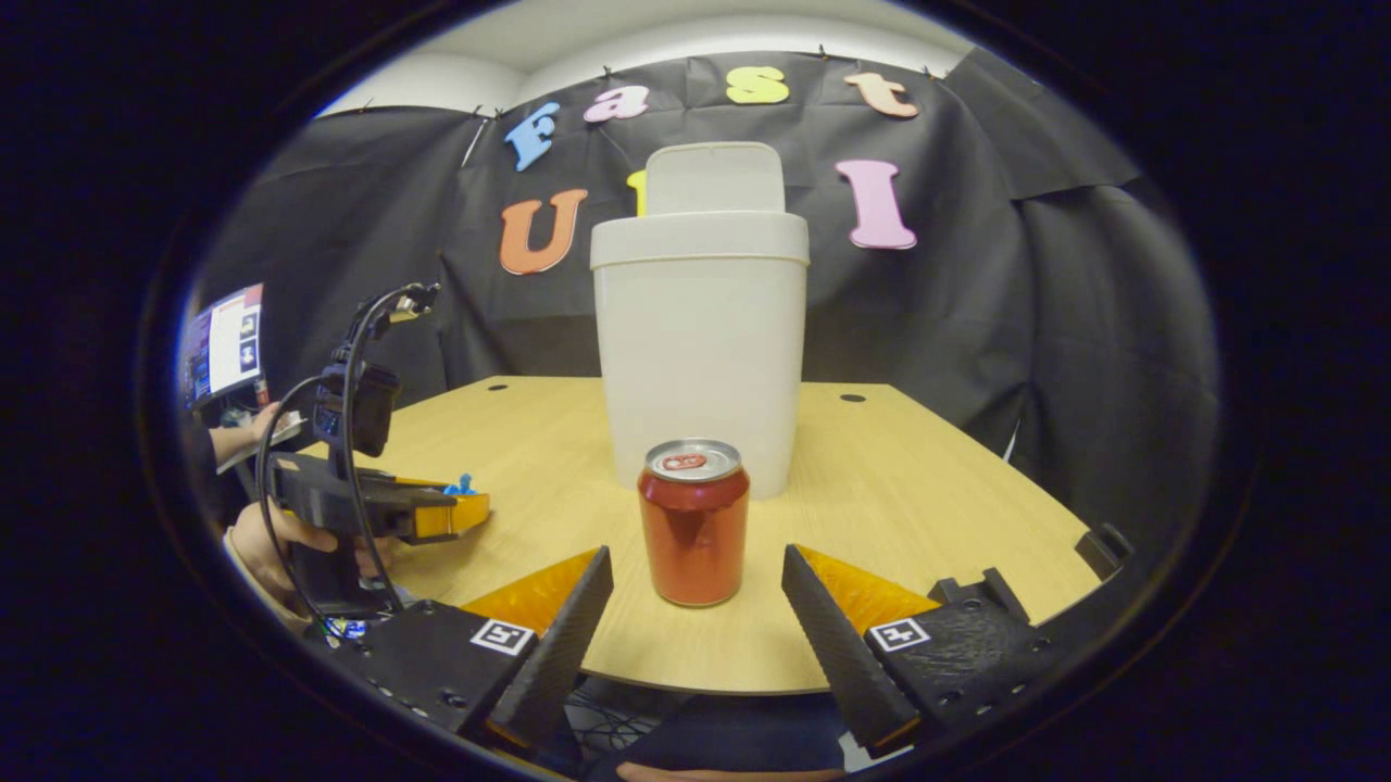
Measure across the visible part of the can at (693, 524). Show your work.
Real size ≈ 5.6 cm
Endpoints: (643, 524), (746, 524)
Apparent size = 746 − 643 = 103 px
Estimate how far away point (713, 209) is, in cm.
40.7
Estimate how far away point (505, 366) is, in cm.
96.5
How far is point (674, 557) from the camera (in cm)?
17.5
